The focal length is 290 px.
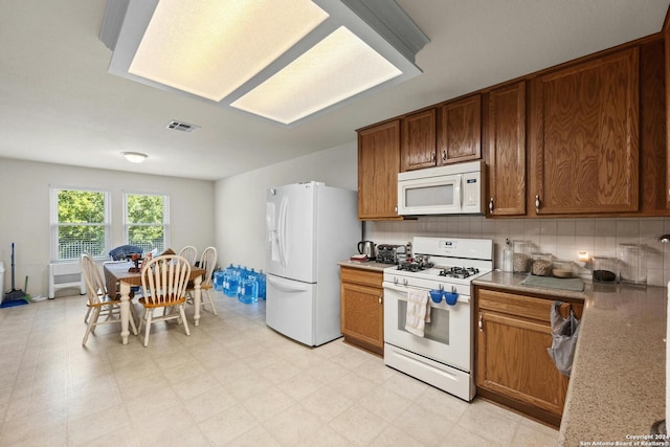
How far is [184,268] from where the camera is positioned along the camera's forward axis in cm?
320

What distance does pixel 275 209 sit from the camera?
330 cm

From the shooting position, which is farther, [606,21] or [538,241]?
[538,241]

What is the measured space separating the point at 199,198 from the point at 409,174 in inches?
218

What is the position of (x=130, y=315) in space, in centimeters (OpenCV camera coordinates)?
(-232, 104, 325)

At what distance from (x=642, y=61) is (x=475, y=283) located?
63.5 inches

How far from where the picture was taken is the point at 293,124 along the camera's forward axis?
8.69 ft

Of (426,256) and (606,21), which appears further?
(426,256)

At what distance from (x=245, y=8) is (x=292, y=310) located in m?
2.64

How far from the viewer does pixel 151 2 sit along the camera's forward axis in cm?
119

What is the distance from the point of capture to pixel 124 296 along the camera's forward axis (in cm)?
304

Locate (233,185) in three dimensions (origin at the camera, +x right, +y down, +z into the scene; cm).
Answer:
(-216, -81, 613)

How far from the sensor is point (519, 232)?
2361 millimetres

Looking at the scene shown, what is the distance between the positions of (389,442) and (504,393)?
882 millimetres

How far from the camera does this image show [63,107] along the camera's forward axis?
8.25 feet

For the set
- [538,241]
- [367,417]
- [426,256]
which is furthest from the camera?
[426,256]

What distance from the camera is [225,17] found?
52.8 inches

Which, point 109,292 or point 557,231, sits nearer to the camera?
point 557,231

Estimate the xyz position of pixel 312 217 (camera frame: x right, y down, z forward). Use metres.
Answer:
(-0.23, -0.06, 2.94)

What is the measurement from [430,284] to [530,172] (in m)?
1.08

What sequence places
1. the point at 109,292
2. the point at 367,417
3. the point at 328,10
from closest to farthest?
the point at 328,10, the point at 367,417, the point at 109,292

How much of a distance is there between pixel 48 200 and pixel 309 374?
5.49 meters

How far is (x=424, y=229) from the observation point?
296 cm
